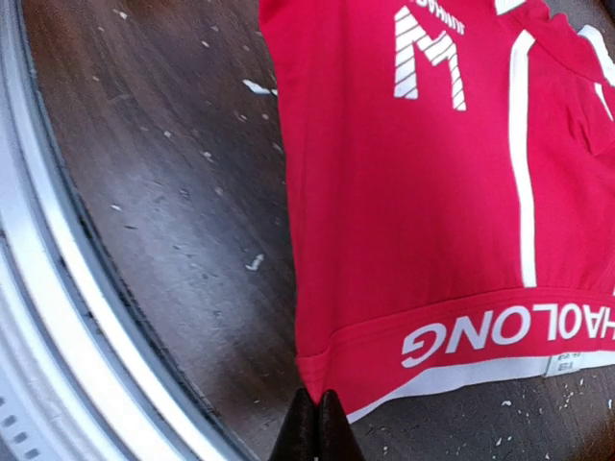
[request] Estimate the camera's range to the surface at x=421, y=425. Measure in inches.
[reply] Around 5.0 inches.
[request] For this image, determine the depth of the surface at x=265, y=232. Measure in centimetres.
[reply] I'd say 12.7 centimetres.
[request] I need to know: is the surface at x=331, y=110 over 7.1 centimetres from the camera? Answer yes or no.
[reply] Yes
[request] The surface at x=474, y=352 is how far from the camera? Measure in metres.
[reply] It's about 0.126 metres away.
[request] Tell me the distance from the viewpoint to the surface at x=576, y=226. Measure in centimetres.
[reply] Somewhere near 13.8 centimetres.
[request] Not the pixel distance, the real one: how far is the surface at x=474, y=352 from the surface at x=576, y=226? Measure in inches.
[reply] I'd say 3.6 inches.
